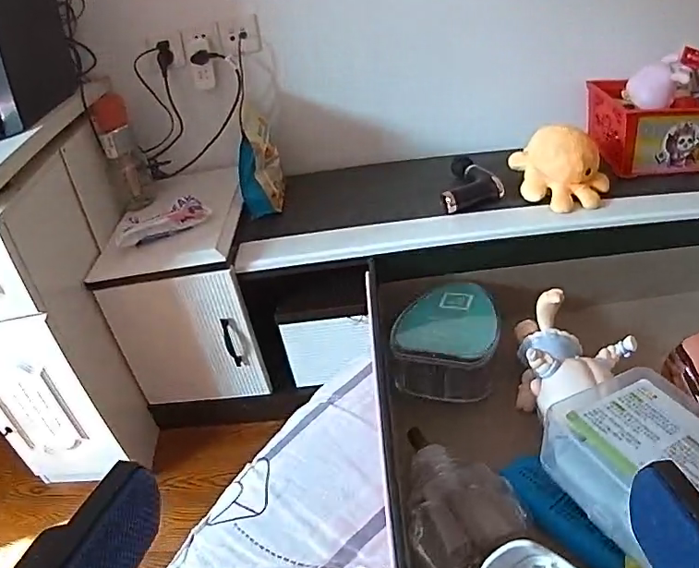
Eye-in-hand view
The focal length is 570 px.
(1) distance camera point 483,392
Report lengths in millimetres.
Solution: 274 mm from the camera.
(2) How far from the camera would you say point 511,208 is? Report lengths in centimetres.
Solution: Roughly 105.3 cm.
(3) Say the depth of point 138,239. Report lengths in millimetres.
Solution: Roughly 1068 mm from the viewpoint.
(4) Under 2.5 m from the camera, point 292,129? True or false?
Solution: True
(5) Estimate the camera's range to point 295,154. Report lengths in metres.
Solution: Around 1.298 m.
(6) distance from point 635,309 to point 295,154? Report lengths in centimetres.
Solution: That's roughly 107.3 cm.
